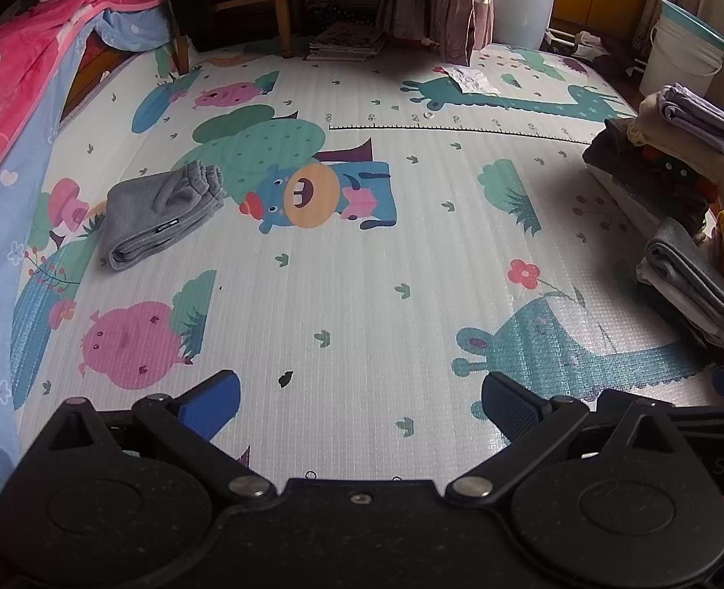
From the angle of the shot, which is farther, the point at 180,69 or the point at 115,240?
the point at 180,69

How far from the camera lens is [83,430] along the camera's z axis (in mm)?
73

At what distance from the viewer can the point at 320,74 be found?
902mm

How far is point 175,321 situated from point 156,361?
0.218 ft

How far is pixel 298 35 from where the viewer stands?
1.135m

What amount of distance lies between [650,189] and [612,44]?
1.147m

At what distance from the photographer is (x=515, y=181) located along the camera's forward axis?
66.3cm

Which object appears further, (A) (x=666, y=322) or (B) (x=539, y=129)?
(B) (x=539, y=129)

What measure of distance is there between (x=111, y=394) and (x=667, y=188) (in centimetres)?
96.3

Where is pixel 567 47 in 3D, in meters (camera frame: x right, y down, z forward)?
(0.823, -0.985, 1.099)

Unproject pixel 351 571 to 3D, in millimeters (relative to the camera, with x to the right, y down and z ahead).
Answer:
(-1, 40, 43)

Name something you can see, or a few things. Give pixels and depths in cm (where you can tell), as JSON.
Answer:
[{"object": "cartoon play mat", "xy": [385, 265], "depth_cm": 55.3}, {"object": "wooden chair", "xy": [238, 6]}, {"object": "paper scrap", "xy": [470, 79], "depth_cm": 89.2}, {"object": "folded grey garment", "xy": [158, 217], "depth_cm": 56.0}]

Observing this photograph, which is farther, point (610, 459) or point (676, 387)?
point (676, 387)

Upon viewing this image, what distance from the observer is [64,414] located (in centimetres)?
7.3

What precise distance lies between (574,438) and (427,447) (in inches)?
14.32

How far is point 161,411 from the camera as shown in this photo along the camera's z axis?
0.086 metres

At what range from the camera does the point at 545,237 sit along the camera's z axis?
23.12 inches

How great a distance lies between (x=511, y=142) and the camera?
0.735 meters
